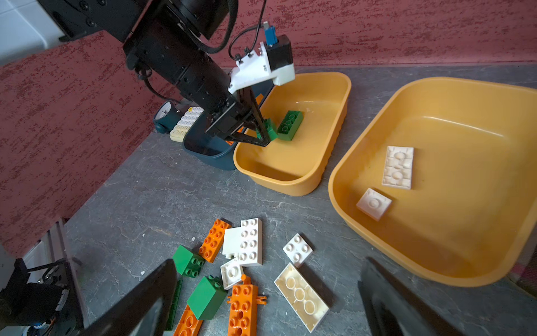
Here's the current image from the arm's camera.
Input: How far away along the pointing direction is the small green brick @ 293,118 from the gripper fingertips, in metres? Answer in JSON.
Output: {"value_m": 0.337}
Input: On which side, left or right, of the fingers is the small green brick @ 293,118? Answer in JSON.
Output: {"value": "right"}
